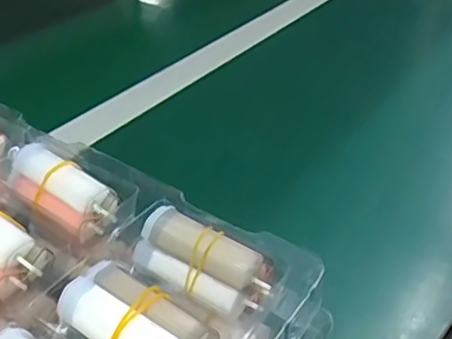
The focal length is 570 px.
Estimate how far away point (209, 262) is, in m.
0.271
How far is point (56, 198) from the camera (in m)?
0.308
